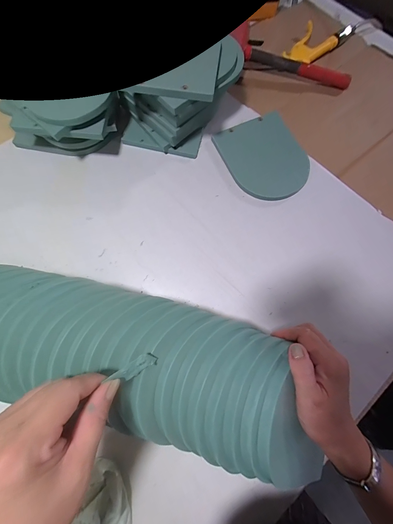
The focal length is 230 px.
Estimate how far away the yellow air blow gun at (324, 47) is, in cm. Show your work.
Endpoints: (282, 56), (355, 25)
True size ≈ 18.6 cm
Size in the image = √((355 − 282)² + (56 − 25)²) = 79 px
Depth = focal length × true size ÷ size in the image = 230 × 18.6 ÷ 79 = 54.2 cm
